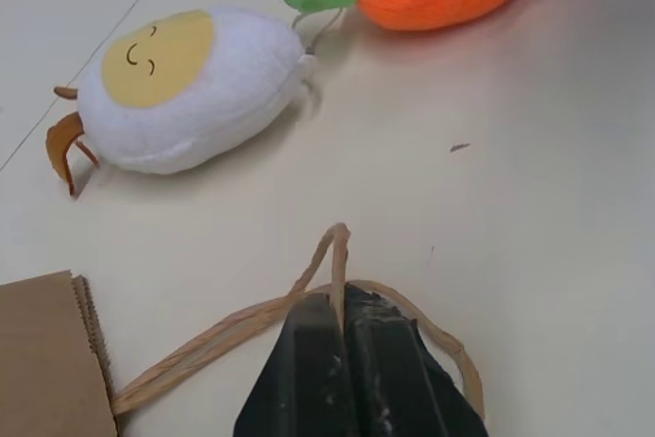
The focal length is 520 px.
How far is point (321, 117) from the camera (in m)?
0.214
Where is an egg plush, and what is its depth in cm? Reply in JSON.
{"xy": [190, 86], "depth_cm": 18.3}
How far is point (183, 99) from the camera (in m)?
0.183
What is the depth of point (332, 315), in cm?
7.9
